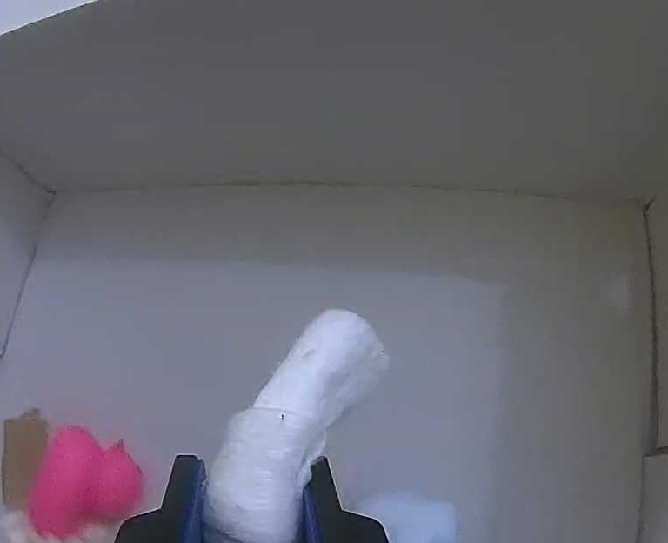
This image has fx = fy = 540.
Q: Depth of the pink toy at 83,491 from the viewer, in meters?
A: Maybe 0.176 m.
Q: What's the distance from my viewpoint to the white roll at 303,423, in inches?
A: 4.3 in.
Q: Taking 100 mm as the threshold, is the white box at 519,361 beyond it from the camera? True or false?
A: true
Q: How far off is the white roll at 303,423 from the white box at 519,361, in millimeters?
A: About 122 mm.
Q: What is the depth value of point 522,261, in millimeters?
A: Approximately 219 mm.
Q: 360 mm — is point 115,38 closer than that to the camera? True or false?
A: true
